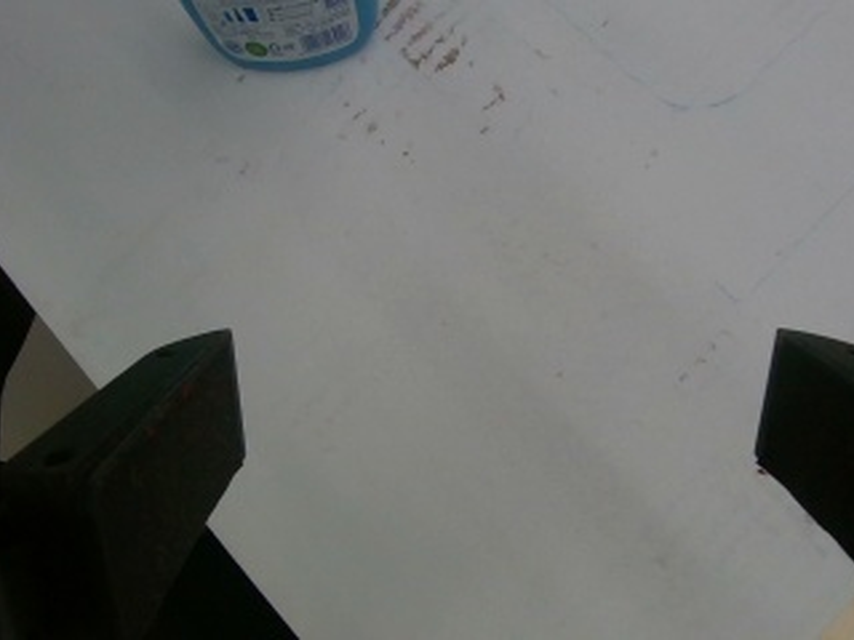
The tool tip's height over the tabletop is 0.159m.
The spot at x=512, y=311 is 0.000m above the tabletop.
